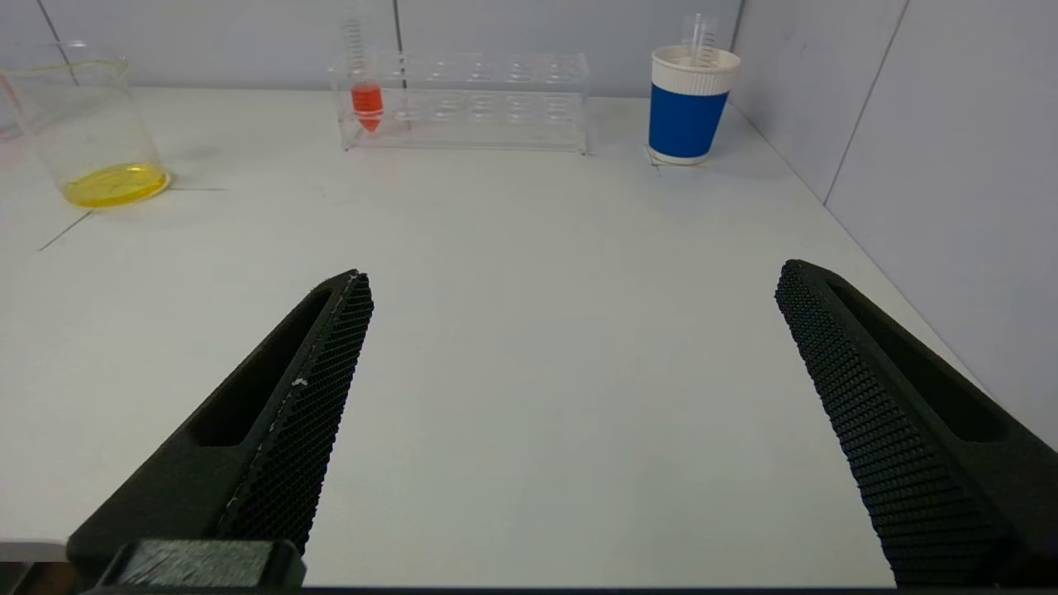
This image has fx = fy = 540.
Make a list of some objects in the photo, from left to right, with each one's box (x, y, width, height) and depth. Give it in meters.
- glass beaker: [0, 41, 169, 166]; 0.377 m
- clear test tube rack: [331, 52, 258, 103]; 0.556 m
- clear plastic tube: [341, 0, 43, 132]; 0.500 m
- blue paper cup: [648, 45, 93, 120]; 0.463 m

